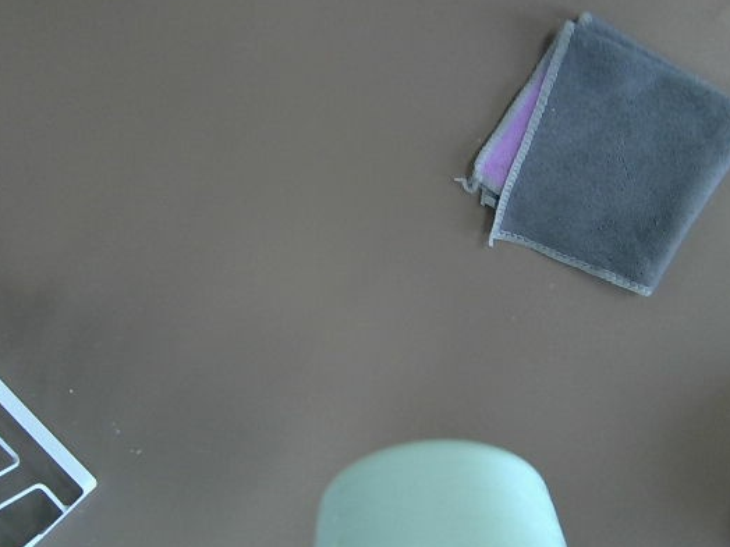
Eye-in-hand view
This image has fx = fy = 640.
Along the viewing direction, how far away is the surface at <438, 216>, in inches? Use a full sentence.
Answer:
Relative to the camera, the surface at <438, 216> sits at a depth of 16.0 inches.
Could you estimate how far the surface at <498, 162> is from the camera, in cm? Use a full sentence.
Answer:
From where the picture was taken, the surface at <498, 162> is about 38.8 centimeters away.
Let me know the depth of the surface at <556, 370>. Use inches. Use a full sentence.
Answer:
The surface at <556, 370> is at a depth of 16.2 inches.
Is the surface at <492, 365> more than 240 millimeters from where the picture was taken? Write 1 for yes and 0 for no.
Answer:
1
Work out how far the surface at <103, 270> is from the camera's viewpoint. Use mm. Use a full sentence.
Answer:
The distance between the lens and the surface at <103, 270> is 455 millimeters.
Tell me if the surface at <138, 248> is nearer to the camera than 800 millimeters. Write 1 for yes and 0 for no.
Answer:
1
